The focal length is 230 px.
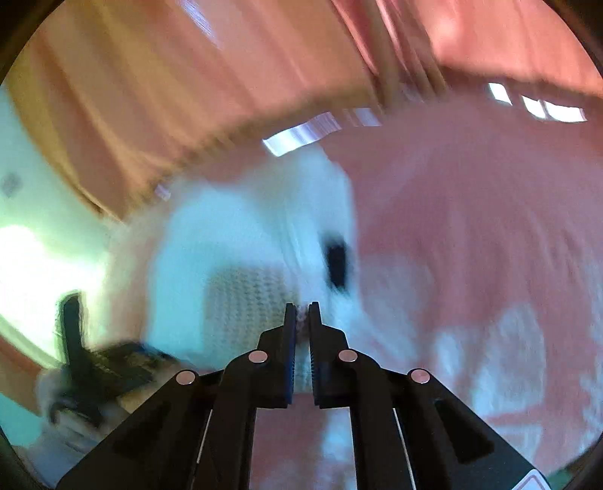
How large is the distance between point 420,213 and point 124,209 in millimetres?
816

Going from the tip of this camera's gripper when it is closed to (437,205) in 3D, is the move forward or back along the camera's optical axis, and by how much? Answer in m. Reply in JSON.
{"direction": "forward", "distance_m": 0.049}

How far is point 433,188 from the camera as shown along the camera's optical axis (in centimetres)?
19.1

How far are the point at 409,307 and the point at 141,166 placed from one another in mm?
721

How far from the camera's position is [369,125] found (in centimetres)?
31.6

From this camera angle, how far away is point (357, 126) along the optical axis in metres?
0.327

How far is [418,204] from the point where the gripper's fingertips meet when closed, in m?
0.144

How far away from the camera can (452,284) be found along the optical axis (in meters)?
0.135

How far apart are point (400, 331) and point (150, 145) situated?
2.222ft

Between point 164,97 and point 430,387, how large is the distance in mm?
636

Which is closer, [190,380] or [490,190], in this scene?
[190,380]

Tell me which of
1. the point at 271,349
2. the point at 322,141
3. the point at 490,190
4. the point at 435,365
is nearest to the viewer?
the point at 271,349

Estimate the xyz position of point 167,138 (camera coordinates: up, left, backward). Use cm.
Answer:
(29.6, 34.7, -48.0)

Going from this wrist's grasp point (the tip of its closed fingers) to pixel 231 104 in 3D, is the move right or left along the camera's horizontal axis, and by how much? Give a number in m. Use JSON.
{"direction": "left", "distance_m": 0.151}

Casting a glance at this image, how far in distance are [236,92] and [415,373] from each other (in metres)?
0.477

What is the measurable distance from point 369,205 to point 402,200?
0.106ft

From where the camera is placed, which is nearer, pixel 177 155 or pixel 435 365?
pixel 435 365

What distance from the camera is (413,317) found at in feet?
0.446

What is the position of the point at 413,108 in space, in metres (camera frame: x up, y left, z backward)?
(0.237, -0.185, -0.299)

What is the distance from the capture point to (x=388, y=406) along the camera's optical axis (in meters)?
0.055

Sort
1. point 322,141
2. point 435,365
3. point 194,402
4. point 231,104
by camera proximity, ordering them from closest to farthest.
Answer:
point 194,402
point 435,365
point 322,141
point 231,104

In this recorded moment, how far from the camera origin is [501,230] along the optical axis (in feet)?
0.442

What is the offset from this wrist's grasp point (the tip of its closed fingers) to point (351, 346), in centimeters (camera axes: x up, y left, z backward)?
(-2.5, -3.2, -1.4)

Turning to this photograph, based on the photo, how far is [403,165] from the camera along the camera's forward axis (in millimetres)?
228

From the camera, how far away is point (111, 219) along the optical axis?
649 mm

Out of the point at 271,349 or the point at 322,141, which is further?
the point at 322,141

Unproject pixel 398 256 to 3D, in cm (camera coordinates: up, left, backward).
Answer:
(-0.3, -7.4, -16.9)
